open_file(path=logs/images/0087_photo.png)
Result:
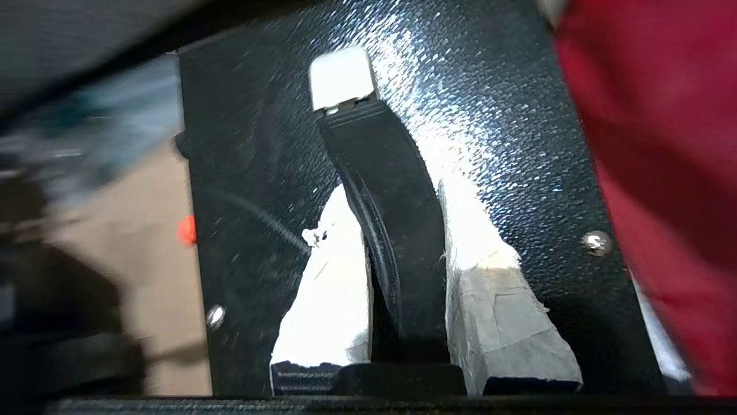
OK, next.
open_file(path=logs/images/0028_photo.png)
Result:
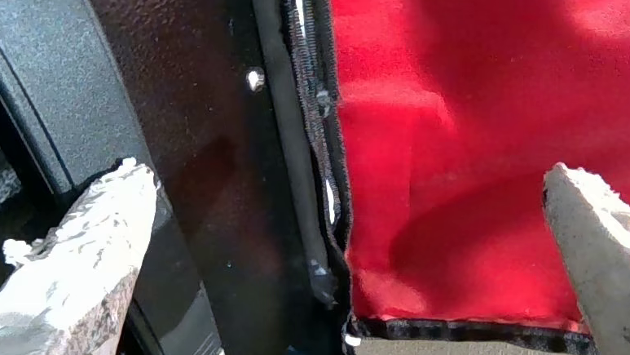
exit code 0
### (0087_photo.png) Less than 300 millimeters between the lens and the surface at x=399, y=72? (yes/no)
yes

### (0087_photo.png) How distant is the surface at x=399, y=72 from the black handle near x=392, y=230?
~70 millimeters

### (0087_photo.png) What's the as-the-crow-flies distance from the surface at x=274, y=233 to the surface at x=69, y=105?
roughly 604 millimeters

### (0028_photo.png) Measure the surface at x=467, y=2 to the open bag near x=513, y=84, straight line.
Roughly 41 millimeters.

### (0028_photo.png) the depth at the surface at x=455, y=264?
Depth: 274 millimeters.

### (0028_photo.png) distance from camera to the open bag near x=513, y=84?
Looks like 231 millimeters.

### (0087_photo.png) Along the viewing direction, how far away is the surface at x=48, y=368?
About 376 millimeters.

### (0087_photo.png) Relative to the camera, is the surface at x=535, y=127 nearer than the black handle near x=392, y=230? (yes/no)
no

